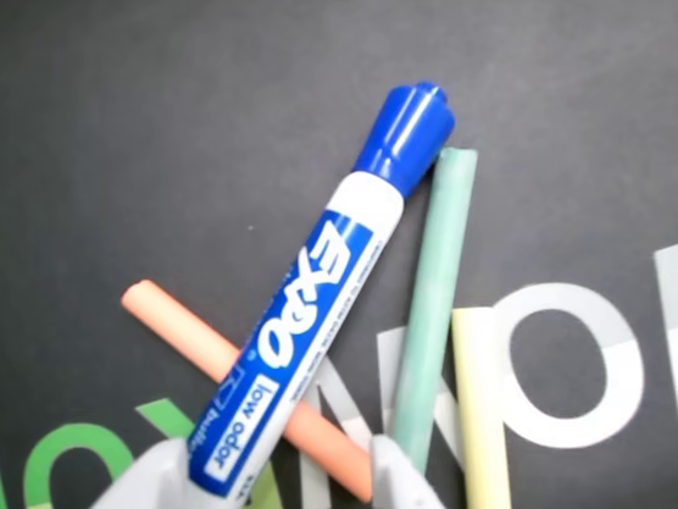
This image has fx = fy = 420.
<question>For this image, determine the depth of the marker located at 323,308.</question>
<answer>3.6 in</answer>
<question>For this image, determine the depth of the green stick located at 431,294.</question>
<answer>4.0 in</answer>
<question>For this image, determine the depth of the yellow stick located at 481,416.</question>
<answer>3.8 in</answer>
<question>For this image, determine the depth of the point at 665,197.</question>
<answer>4.0 in</answer>
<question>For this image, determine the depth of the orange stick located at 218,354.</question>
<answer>4.3 in</answer>
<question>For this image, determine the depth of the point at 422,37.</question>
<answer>4.5 in</answer>
